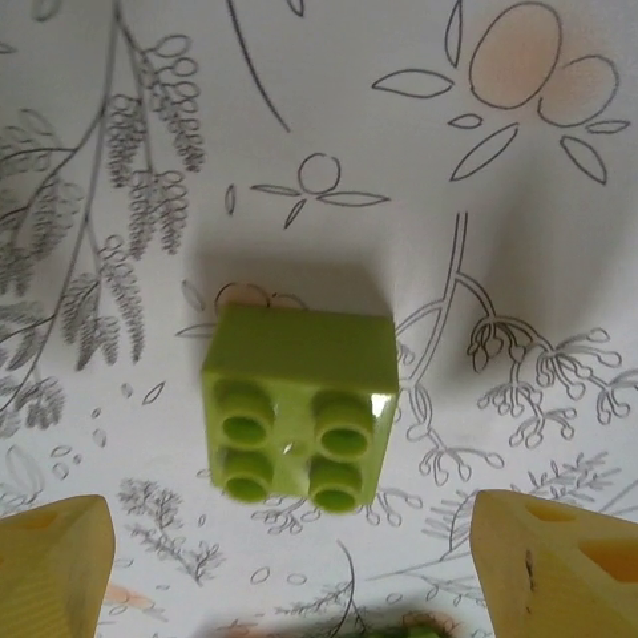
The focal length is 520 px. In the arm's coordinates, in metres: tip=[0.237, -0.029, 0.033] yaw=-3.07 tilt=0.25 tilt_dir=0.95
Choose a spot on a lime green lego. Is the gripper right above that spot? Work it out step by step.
Lime green lego: pixel (301, 386)
Where the gripper would land: (294, 502)
Error right in the picture ≈ 0.001 m
Error up in the picture ≈ 0.028 m
Picture right, in the arm's axes = (cos(yaw), sin(yaw)) = (cos(-3.07), sin(-3.07)) = (-0.997, -0.072)
Picture up, in the arm's axes = (-sin(yaw), cos(yaw)) = (0.072, -0.997)
Move = error right * picture right + error up * picture up = 0.001 * (-0.997, -0.072) + 0.028 * (0.072, -0.997) = (0.001, -0.028) m
Goal = tip + move = (0.237, -0.029) + (0.001, -0.028) = (0.238, -0.057) m
Distance to move = sqrt(0.001^2 + (-0.028)^2) = 0.028 m
Lined up (within 0.02 m)? 0.028 >= 0.02, so no
